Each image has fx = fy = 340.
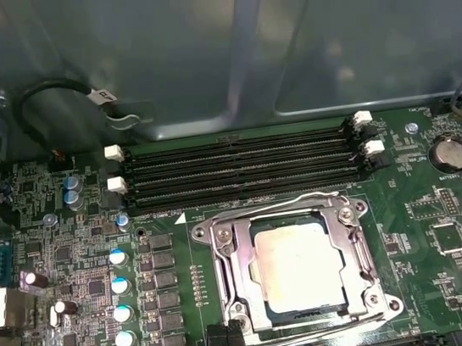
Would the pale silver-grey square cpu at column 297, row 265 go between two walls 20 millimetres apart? No.
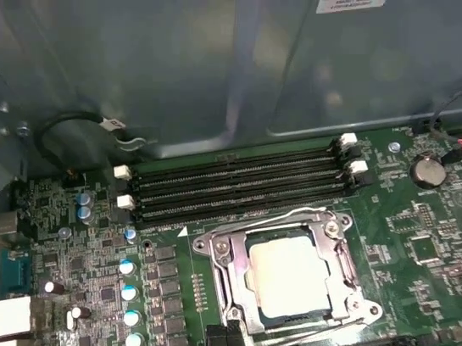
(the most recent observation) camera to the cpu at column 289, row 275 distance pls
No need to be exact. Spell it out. One hundred ninety-five millimetres.
